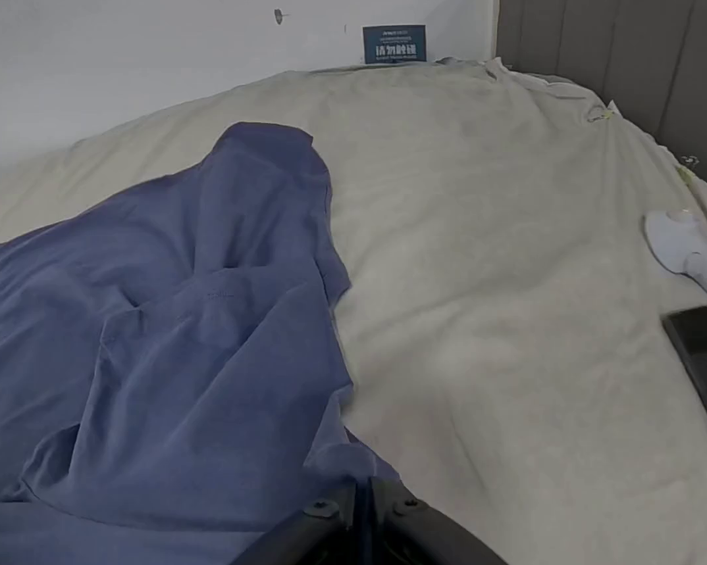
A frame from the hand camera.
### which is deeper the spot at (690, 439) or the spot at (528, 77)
the spot at (528, 77)

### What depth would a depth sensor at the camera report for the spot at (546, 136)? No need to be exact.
442 millimeters

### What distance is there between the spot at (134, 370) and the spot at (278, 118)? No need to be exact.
490 millimeters

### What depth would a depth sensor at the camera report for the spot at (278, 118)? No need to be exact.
583 millimeters

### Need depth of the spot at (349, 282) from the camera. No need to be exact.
278 millimeters

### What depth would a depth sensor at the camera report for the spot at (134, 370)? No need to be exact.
223 millimeters

